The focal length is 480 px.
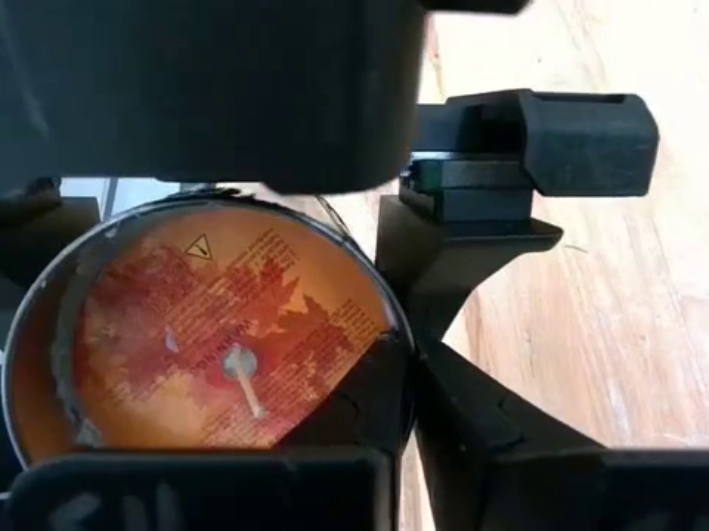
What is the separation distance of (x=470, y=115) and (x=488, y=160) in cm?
1.1

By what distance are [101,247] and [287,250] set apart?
3.9 centimetres

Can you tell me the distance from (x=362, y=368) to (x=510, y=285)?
204 millimetres

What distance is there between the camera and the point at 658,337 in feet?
0.724

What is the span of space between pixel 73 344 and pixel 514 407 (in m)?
0.096

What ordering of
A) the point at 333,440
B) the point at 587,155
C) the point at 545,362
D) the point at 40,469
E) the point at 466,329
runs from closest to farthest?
the point at 40,469 → the point at 333,440 → the point at 587,155 → the point at 545,362 → the point at 466,329

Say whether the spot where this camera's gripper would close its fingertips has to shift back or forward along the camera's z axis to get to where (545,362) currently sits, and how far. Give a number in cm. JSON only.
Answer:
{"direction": "forward", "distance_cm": 13.6}

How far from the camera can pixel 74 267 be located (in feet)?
0.325

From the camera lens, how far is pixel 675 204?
0.234 m

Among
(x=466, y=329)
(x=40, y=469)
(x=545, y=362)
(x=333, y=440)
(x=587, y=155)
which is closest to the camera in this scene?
(x=40, y=469)

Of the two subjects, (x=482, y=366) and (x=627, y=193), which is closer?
(x=627, y=193)

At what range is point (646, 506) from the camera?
0.033 metres

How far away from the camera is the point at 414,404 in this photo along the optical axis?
0.089 metres

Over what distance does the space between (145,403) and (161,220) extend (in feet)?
0.150

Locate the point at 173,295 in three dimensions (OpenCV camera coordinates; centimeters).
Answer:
(-4.1, 0.7, 10.8)

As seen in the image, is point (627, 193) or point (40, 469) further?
point (627, 193)

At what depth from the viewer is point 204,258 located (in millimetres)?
107

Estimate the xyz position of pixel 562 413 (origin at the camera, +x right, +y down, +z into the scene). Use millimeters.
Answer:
(103, 74, 233)

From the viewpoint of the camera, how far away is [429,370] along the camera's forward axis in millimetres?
81

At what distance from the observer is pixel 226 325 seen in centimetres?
11.0

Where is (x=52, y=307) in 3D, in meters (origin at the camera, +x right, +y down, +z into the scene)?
(-0.064, 0.009, 0.101)

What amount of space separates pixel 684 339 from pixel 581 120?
178mm

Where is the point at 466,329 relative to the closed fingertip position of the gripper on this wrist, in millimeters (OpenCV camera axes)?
(53, 18, 165)

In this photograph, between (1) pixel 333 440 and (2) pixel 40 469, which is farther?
(1) pixel 333 440

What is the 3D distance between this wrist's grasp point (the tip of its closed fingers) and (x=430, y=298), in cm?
1.3

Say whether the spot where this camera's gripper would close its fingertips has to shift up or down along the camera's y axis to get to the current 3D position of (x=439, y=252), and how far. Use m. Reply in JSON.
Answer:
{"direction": "up", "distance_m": 0.021}

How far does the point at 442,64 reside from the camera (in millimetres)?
345
